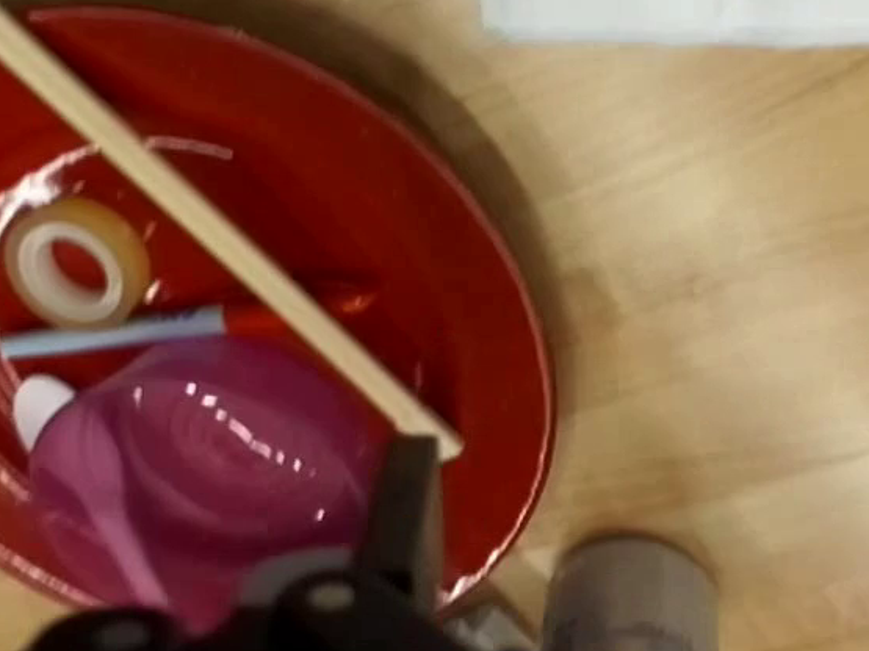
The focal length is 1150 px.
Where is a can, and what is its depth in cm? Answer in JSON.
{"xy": [631, 637], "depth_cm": 38.5}
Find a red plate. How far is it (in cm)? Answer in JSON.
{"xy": [371, 201], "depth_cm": 35.7}
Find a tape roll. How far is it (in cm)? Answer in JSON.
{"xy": [121, 244], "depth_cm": 37.8}
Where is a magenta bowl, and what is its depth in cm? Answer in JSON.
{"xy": [245, 451], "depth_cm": 42.0}
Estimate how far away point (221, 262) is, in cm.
36.5
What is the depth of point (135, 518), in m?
0.437
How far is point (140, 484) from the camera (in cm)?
43.5
